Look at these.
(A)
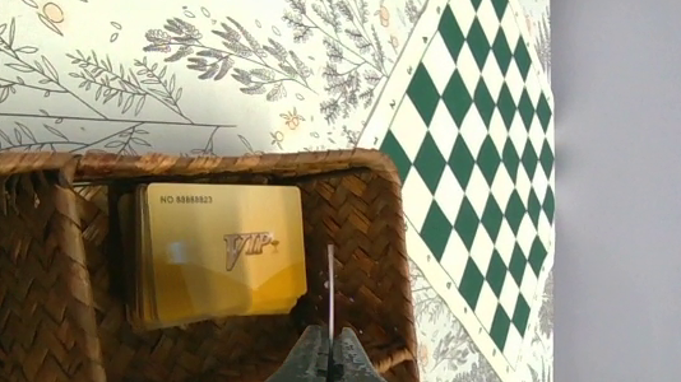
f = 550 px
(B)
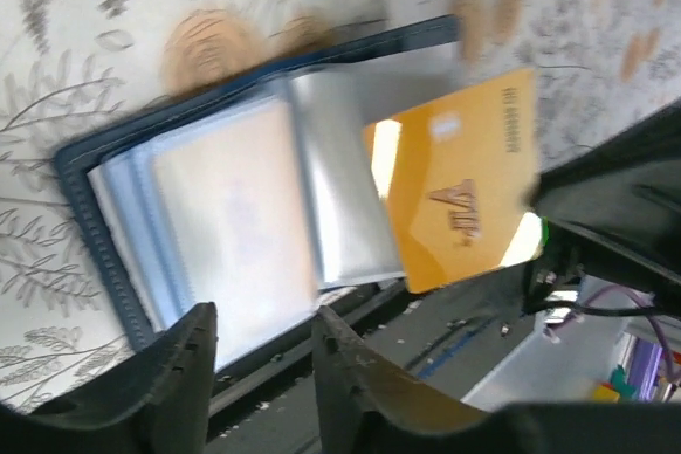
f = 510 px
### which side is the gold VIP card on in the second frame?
Right

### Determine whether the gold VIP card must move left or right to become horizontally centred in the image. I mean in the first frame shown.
Right

